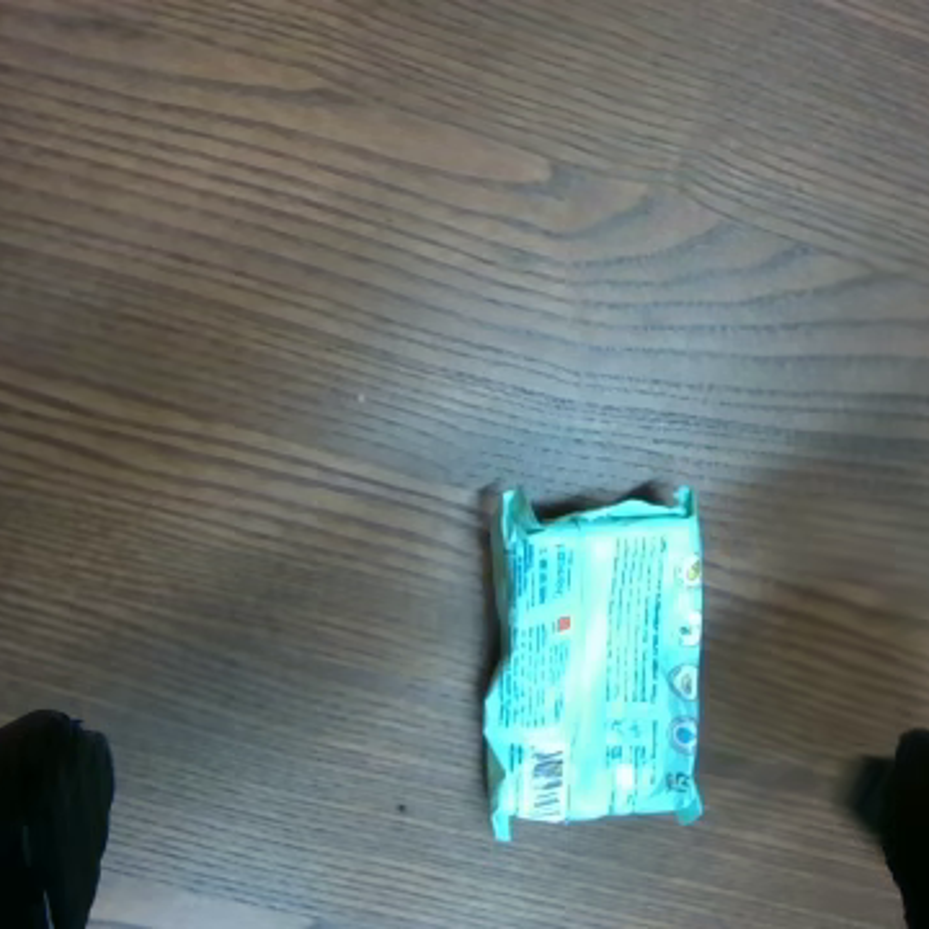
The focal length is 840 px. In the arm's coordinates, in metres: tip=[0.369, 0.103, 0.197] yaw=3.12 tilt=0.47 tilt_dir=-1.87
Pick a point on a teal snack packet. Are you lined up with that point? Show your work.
Teal snack packet: at (594, 692)
Where the gripper would land: (403, 560)
Offset right in the picture ≈ 0.064 m
Offset up in the picture ≈ -0.044 m
Picture right, in the arm's axes = (cos(yaw), sin(yaw)) = (cos(3.12), sin(3.12)) = (-1.000, 0.022)
Picture up, in the arm's axes = (-sin(yaw), cos(yaw)) = (-0.022, -1.000)
Move = offset right × picture right + offset up × picture up = 0.064 × (-1.000, 0.022) + (-0.044) × (-0.022, -1.000) = (-0.063, 0.045) m
Target = tip + move = (0.369, 0.103) + (-0.063, 0.045) = (0.306, 0.148) m
Length of the move = √((-0.063)² + 0.045²) = 0.077 m
Lined up (within 0.02 m)? 0.077 ≥ 0.02, so no
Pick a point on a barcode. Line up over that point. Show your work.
Barcode: at (548, 790)
Where the gripper would land: (403, 560)
Offset right in the picture ≈ 0.051 m
Offset up in the picture ≈ -0.079 m
Picture right, in the arm's axes = (cos(yaw), sin(yaw)) = (cos(3.12), sin(3.12)) = (-1.000, 0.022)
Picture up, in the arm's axes = (-sin(yaw), cos(yaw)) = (-0.022, -1.000)
Move = offset right × picture right + offset up × picture up = 0.051 × (-1.000, 0.022) + (-0.079) × (-0.022, -1.000) = (-0.049, 0.080) m
Target = tip + move = (0.369, 0.103) + (-0.049, 0.080) = (0.320, 0.183) m
Length of the move = √((-0.049)² + 0.080²) = 0.094 m
Lined up before the move (within 0.02 m)? 0.094 ≥ 0.02, so no
